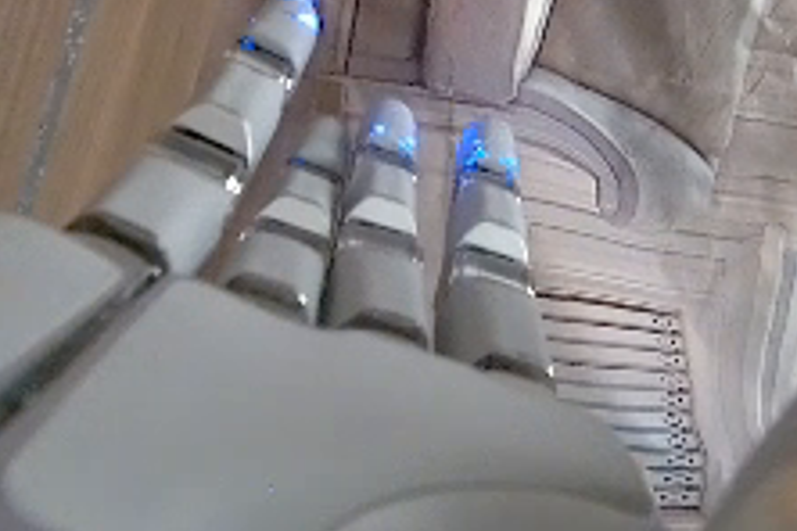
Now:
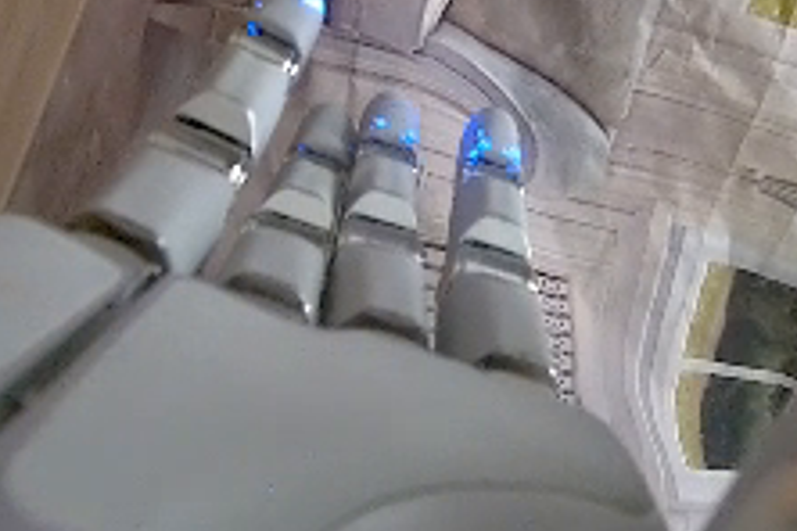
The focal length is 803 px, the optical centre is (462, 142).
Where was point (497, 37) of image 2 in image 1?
[589, 76]
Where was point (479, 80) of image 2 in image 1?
[575, 122]
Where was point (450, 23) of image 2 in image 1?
[542, 68]
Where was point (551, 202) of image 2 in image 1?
[654, 236]
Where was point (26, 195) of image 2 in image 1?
hidden
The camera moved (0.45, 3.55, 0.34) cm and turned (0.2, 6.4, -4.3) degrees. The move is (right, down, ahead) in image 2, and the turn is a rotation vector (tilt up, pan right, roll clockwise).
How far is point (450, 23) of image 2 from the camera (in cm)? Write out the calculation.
In image 1: (542, 68)
Lens distortion: small, but non-square pixels can throw off triangulation
Estimated depth ≈ 60.0 cm
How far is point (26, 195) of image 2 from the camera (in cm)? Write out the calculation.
In image 1: hidden, so can't triangulate
Estimated depth ≈ 53.4 cm
